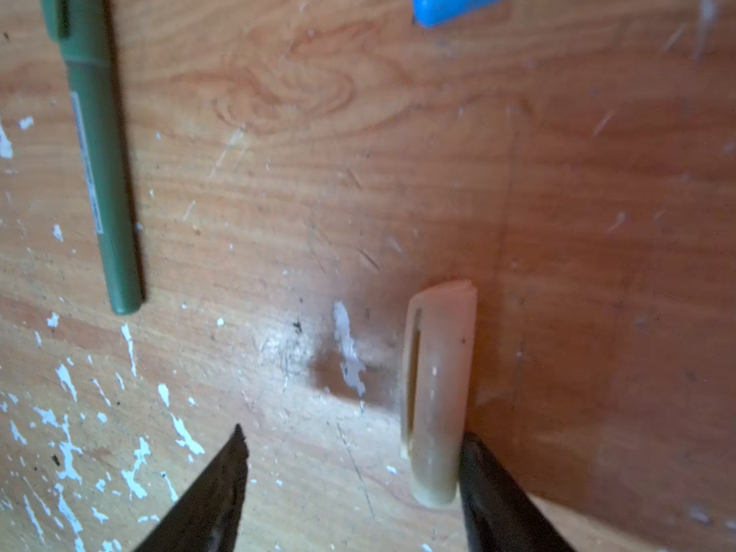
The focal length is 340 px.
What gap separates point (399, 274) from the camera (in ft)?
0.30

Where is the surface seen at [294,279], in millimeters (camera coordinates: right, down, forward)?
(-23, 1, 105)

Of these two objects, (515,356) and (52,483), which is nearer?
(515,356)

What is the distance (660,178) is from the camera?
0.07 metres

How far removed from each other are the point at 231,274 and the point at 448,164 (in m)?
0.08

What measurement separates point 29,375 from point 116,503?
0.08 meters

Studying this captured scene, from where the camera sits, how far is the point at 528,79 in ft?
0.24

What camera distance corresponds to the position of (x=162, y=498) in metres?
0.16

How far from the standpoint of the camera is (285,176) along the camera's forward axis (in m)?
0.10

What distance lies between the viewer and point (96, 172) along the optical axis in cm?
10.7

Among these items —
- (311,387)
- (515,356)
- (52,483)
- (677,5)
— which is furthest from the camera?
(52,483)

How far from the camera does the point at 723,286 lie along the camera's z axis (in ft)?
0.23

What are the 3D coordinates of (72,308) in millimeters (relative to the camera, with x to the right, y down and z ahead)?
(-136, 14, 148)

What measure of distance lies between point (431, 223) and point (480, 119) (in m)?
0.03

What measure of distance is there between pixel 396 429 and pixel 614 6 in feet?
0.36

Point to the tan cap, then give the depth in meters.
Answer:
(438, 386), 0.086 meters

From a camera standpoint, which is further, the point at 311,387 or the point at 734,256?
the point at 311,387

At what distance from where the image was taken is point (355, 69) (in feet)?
0.27
